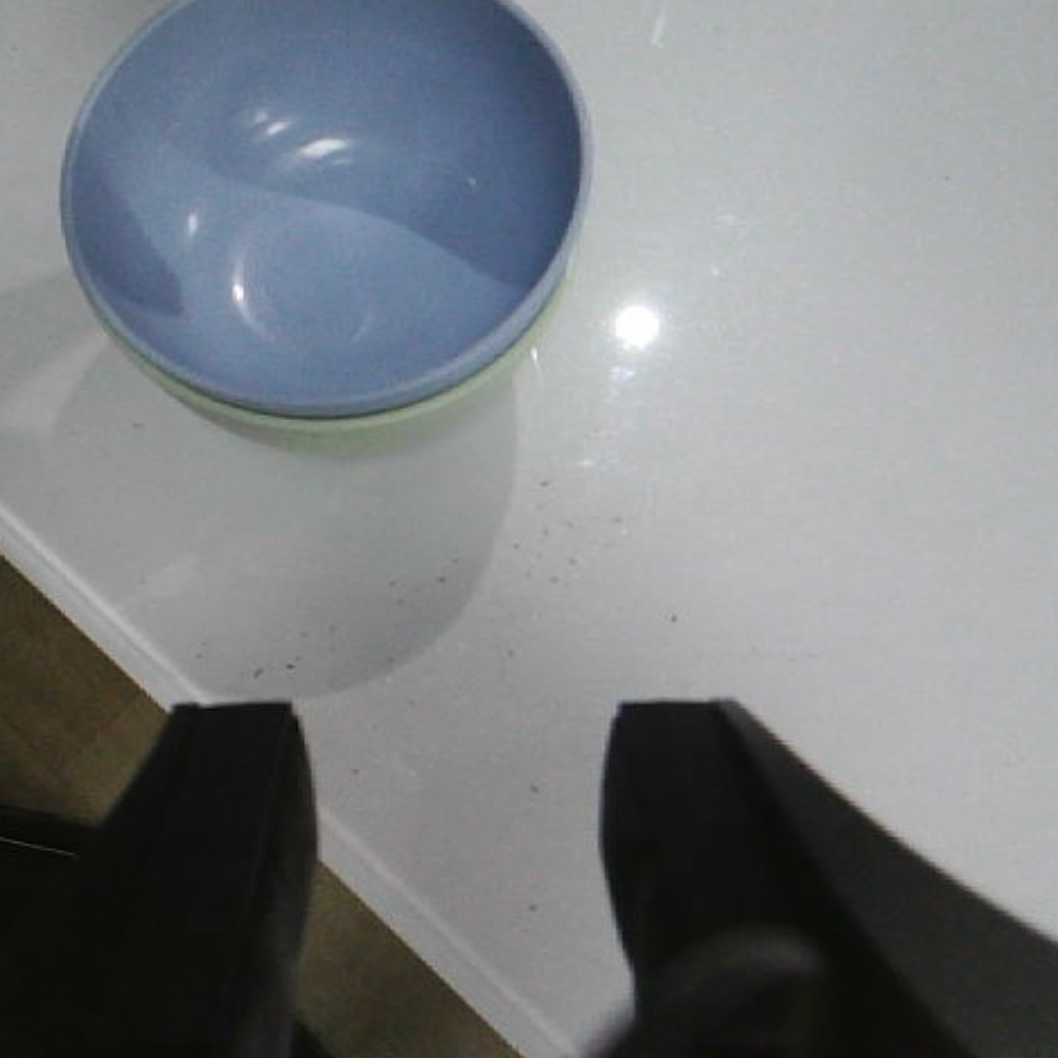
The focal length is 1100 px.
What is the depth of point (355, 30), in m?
0.317
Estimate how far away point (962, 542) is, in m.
0.310
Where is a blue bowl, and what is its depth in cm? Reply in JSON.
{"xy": [321, 195], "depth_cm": 34.1}
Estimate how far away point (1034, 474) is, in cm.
31.8
